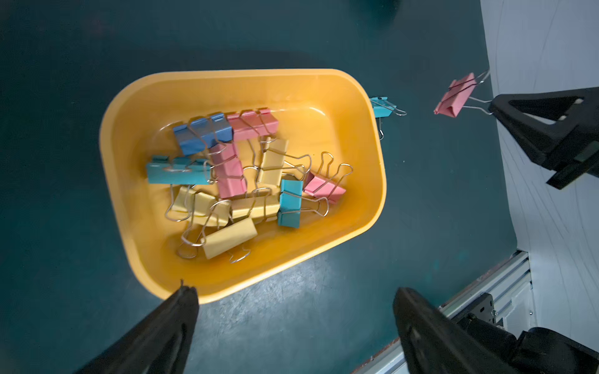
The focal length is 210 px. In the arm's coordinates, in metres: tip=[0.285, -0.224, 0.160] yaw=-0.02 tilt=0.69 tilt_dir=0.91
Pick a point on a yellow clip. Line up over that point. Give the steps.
Yellow clip: pixel (229, 237)
Spot straight below the gripper: (242, 245)
Offset right in the picture ≈ -0.012 m
Offset up in the picture ≈ 0.008 m
Picture right, in the arm's axes = (cos(yaw), sin(yaw)) = (cos(-0.02), sin(-0.02)) = (1.000, -0.020)
Picture up, in the arm's axes = (-sin(yaw), cos(yaw)) = (0.020, 1.000)
Move = offset right * picture right + offset up * picture up = -0.012 * (1.000, -0.020) + 0.008 * (0.020, 1.000) = (-0.012, 0.008) m
New position = tip + move = (0.285, -0.224) + (-0.012, 0.008) = (0.273, -0.216) m
Distance to move = sqrt((-0.012)^2 + 0.008^2) = 0.014 m
Lined up before moving (within 0.02 m)? 0.014 < 0.02, so yes
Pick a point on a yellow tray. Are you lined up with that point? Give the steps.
Yellow tray: pixel (317, 100)
Spot straight below the gripper: (242, 245)
Offset right in the picture ≈ 0.091 m
Offset up in the picture ≈ 0.154 m
Picture right, in the arm's axes = (cos(yaw), sin(yaw)) = (cos(-0.02), sin(-0.02)) = (1.000, -0.020)
Picture up, in the arm's axes = (-sin(yaw), cos(yaw)) = (0.020, 1.000)
Move = offset right * picture right + offset up * picture up = 0.091 * (1.000, -0.020) + 0.154 * (0.020, 1.000) = (0.094, 0.152) m
New position = tip + move = (0.285, -0.224) + (0.094, 0.152) = (0.379, -0.072) m
Distance to move = sqrt(0.094^2 + 0.152^2) = 0.179 m
Lined up (within 0.02 m)? 0.179 >= 0.02, so no
